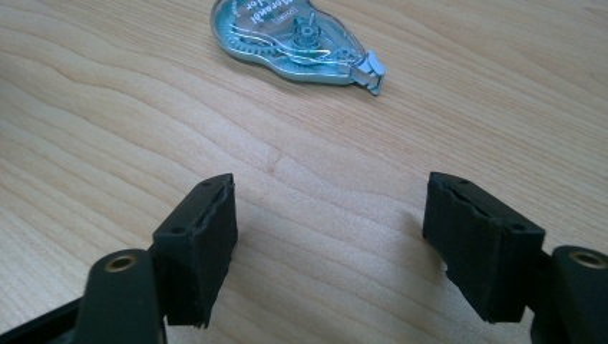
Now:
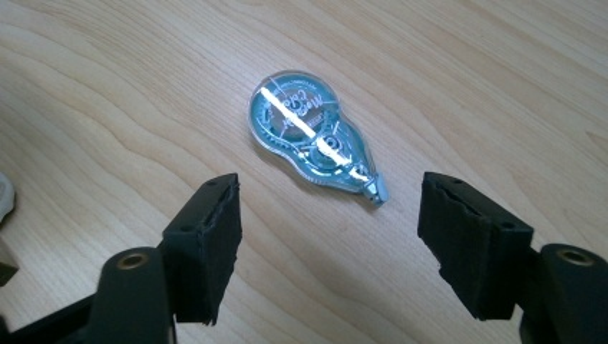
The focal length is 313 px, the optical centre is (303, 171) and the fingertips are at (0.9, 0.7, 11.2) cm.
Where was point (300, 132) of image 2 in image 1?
[270, 26]
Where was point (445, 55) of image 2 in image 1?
out of view
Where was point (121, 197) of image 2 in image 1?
[64, 126]
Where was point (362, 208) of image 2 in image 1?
[357, 99]
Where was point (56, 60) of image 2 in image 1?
out of view
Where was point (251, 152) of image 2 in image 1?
[220, 66]
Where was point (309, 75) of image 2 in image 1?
out of view
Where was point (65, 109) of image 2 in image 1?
[0, 55]
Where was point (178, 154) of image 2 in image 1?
[135, 79]
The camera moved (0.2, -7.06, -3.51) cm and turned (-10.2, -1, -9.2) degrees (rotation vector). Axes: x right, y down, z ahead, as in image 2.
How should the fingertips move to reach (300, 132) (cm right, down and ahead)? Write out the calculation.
Same point in image 1: (270, 26)
Lens distortion: small
With the camera's turn undone = (270, 26) rotated by (10.2, 1, 9.2) degrees = (303, -52)
Parallax in y = -52 − 132 = -184 px
Pixels from centre = -52 − 171 = -223 px
Depth = (focal length × move down − pixels from centre × move ahead) / parallax = (313 × (-7.06) − (-223) × (-3.51)) / (-184) = (-2209.78 − 782.73) / (-184) = -2992.51 / (-184) = 16.3 cm
Right of the camera = (x − centre x) × depth / focal length = (300 − 303) × 16.3 / 313 = -0.2 cm
Down from the camera = (y − centre y) × depth / focal length = (132 − 171) × 16.3 / 313 = -2.0 cm
Offset = (right, down, depth) − fingertips = (-0.2, -2.0, 16.3) − (0.9, 0.7, 11.2) = (-1.1, -2.7, 5.1) cm
If I closed now, would that point be between the fingertips? no
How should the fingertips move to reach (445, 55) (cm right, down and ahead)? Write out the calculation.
Same point in image 1: out of view, so can't triangulate
Depth ≈ 20.3 cm
Right of the camera = (x − centre x) × depth / focal length = (445 − 303) × 20.3 / 313 = 9.2 cm
Down from the camera = (y − centre y) × depth / focal length = (55 − 171) × 20.3 / 313 = -7.5 cm
Offset = (right, down, depth) − fingertips = (9.2, -7.5, 20.3) − (0.9, 0.7, 11.2) = (8.3, -8.2, 9.1) cm
If I closed now, would that point be between the fingertips? no
